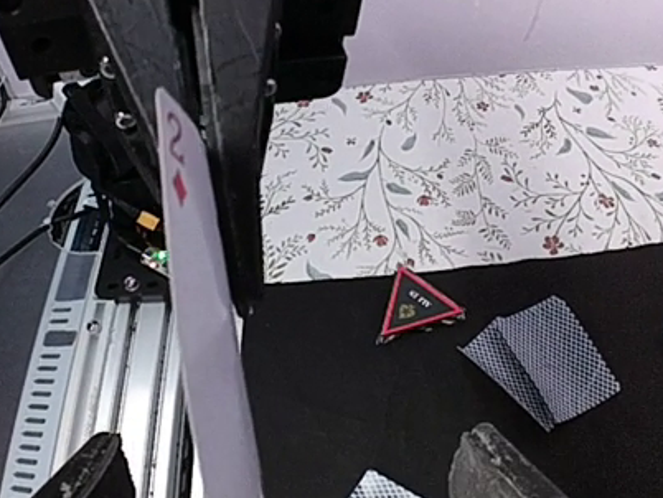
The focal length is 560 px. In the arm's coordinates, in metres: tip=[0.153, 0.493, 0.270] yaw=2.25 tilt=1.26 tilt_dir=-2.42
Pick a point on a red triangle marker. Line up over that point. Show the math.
Red triangle marker: pixel (419, 305)
Where the gripper would land: (292, 459)
Gap right in the picture ≈ 0.064 m
Gap up in the picture ≈ 0.183 m
Picture right, in the arm's axes = (cos(yaw), sin(yaw)) = (cos(2.25), sin(2.25)) = (-0.628, 0.778)
Picture up, in the arm's axes = (-sin(yaw), cos(yaw)) = (-0.778, -0.628)
Move = gap right * picture right + gap up * picture up = 0.064 * (-0.628, 0.778) + 0.183 * (-0.778, -0.628) = (-0.183, -0.065) m
New position = tip + move = (0.153, 0.493) + (-0.183, -0.065) = (-0.030, 0.428) m
Length of the move = sqrt((-0.183)^2 + (-0.065)^2) = 0.194 m
Lined up before the move (within 0.02 m)? 0.194 >= 0.02, so no
